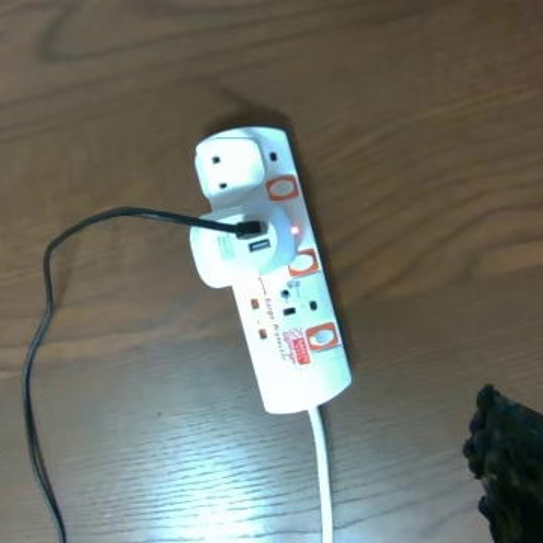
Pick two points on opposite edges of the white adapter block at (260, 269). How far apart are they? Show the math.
Actual size ≈ 20.7 cm
Endpoints: (223, 132), (299, 411)
Size in pixels = √((299 - 223)² + (411 - 132)²) = 289 px
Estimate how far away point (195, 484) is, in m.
0.394
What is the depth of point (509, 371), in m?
0.345
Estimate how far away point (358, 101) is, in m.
0.359
